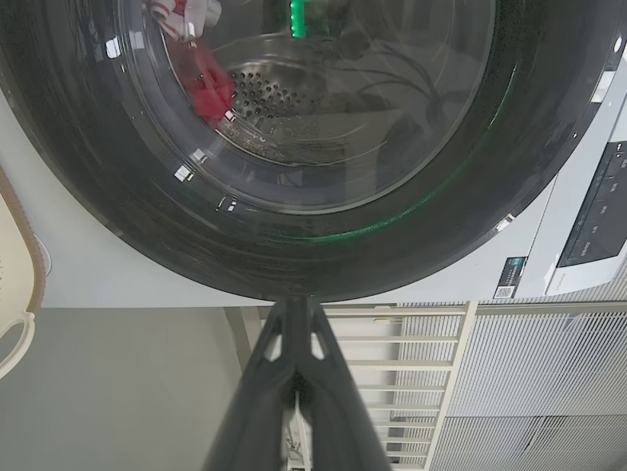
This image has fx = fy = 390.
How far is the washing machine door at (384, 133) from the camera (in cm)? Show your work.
Physical size ≈ 45.0 cm
Edge pixels: (29, 133), (581, 133)
Size in pixels = 581 - 29 = 552 px
Depth = focal length * physical size / size in pixels = 390 * 45.0 / 552 = 31.8 cm
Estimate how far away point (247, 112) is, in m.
0.436
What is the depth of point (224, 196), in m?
0.390
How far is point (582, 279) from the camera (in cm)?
45.7
